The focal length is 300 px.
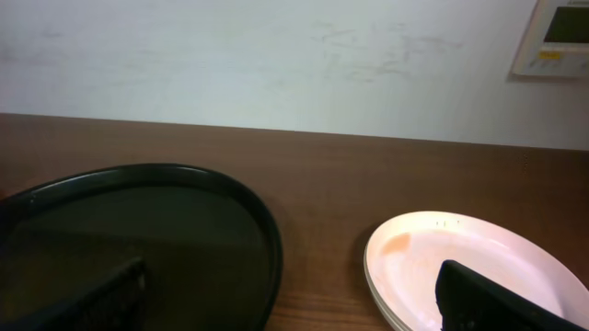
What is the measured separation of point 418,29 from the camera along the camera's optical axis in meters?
0.528

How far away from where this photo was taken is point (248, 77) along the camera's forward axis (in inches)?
23.39

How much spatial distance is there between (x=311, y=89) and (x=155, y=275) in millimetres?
434

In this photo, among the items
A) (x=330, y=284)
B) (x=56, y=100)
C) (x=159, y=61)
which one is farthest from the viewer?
(x=56, y=100)

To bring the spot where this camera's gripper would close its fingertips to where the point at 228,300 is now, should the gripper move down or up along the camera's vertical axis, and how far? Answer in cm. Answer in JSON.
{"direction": "down", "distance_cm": 9.1}

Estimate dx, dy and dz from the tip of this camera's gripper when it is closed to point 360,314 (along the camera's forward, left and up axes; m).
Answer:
(0.171, -0.062, -0.100)

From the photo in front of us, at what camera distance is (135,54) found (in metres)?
0.590

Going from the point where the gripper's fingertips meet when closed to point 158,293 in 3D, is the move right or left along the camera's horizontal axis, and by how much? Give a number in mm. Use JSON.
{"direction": "left", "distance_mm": 125}

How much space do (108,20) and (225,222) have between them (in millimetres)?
478

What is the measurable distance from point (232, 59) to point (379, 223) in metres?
0.413

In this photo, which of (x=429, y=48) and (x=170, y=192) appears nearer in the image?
(x=170, y=192)

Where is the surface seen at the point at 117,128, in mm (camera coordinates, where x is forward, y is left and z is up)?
(625, 368, 76)

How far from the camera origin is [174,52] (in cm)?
58.2

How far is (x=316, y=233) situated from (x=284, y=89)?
34.0 cm

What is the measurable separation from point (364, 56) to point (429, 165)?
23.2cm

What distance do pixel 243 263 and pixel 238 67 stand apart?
40.5 cm

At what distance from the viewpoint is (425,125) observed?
60.9cm

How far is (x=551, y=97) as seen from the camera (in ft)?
1.823

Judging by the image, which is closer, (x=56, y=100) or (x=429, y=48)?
(x=429, y=48)

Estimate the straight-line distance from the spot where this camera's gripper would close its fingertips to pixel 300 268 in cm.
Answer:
22.9

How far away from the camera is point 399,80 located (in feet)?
1.878

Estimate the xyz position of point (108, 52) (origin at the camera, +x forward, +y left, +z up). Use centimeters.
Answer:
(59.3, 36.8, 22.4)

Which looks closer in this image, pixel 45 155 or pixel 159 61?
pixel 45 155

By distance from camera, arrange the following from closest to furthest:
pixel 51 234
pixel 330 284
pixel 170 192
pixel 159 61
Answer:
1. pixel 330 284
2. pixel 51 234
3. pixel 170 192
4. pixel 159 61

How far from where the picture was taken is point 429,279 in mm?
300

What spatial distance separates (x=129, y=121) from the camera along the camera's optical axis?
2.160ft

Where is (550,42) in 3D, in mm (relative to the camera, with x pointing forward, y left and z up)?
(509, -445, 209)
